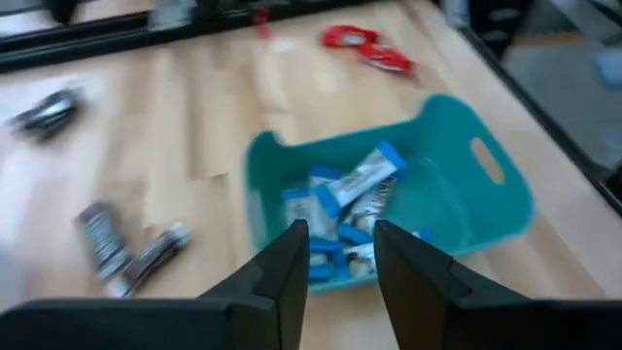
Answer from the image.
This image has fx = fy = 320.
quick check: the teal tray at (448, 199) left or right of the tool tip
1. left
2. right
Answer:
2
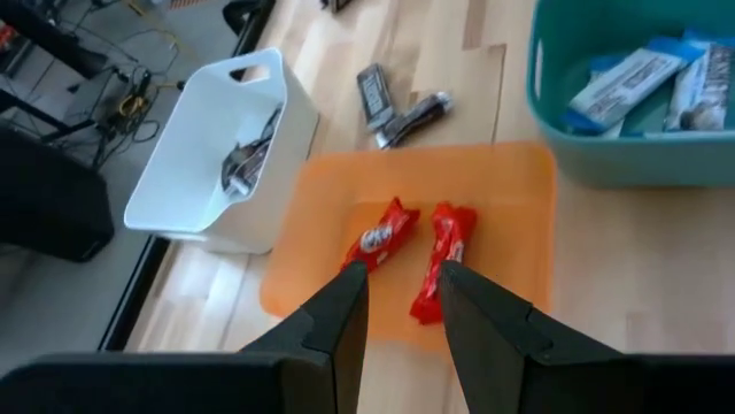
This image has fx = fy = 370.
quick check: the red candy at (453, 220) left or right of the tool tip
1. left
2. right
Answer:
2
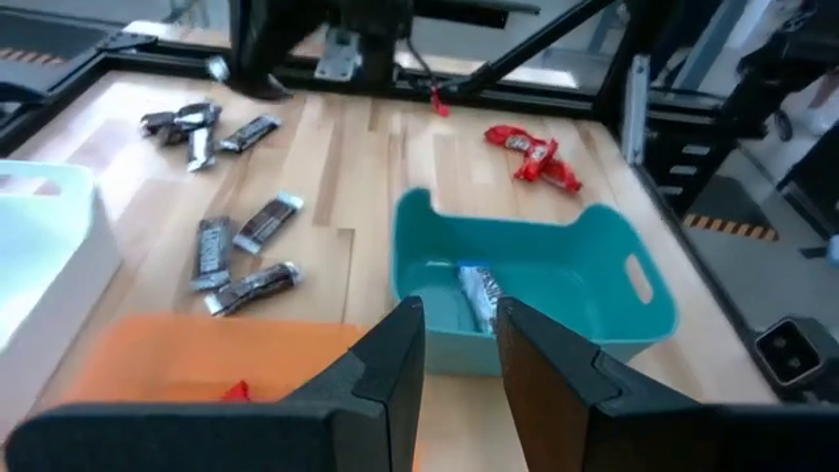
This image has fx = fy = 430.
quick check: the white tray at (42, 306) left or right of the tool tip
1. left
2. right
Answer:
1
